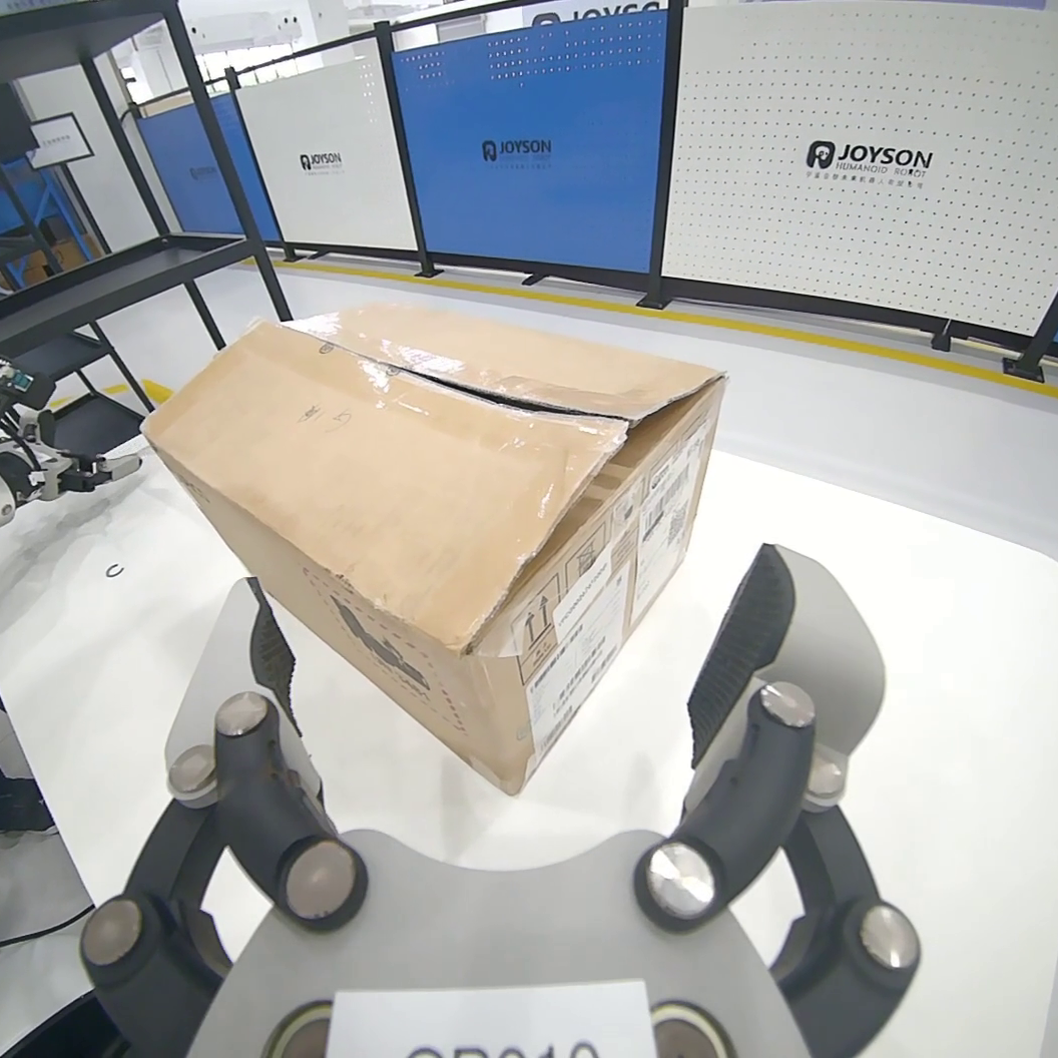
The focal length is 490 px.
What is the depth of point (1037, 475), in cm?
130.9
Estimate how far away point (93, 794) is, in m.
0.317
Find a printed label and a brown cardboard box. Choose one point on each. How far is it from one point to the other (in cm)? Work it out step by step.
Printed label: at (584, 651), depth ~ 28.0 cm
Brown cardboard box: at (469, 501), depth ~ 20.7 cm
Gap in the image plane ~ 10.0 cm
Depth gap = 28.0 - 20.7 = 7.3 cm
Distance = sqrt(gap in the image plane**2 + depth gap**2) = sqrt(10.0**2 + 7.3**2) = 12.4 cm
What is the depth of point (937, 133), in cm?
142.6
